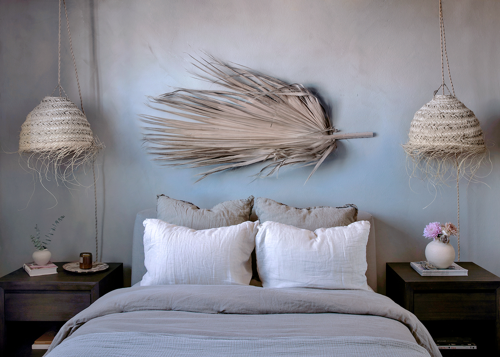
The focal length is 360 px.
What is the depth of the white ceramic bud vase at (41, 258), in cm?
224.4
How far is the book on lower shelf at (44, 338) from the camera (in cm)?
214.6
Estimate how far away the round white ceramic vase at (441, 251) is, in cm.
211.3
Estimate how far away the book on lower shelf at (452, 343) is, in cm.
210.2
